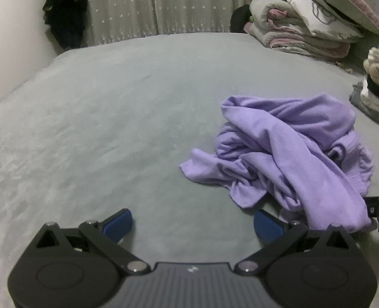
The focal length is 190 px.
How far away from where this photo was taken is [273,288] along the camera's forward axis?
4.5cm

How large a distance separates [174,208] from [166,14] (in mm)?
2361

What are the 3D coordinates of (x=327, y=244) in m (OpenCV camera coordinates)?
(0.064, 0.041, 0.064)

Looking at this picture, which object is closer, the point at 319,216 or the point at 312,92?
the point at 319,216

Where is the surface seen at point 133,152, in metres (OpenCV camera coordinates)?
(-0.062, -0.002, 0.203)

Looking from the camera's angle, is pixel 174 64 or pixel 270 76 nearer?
pixel 270 76

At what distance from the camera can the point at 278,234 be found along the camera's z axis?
3.71 inches

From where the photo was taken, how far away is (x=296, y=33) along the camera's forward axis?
643mm

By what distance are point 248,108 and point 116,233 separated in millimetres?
152

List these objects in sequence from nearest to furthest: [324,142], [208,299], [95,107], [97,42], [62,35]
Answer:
1. [208,299]
2. [324,142]
3. [95,107]
4. [62,35]
5. [97,42]

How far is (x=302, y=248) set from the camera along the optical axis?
0.077 meters

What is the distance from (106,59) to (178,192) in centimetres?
70.1

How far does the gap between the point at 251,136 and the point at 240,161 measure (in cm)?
2.4

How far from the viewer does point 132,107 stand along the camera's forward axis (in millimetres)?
283

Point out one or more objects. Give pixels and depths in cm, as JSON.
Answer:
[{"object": "grey bed", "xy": [105, 127], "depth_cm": 24.7}]

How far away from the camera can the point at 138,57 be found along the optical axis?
569 millimetres

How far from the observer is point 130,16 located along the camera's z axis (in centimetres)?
175.5

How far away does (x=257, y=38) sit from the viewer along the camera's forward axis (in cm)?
87.7
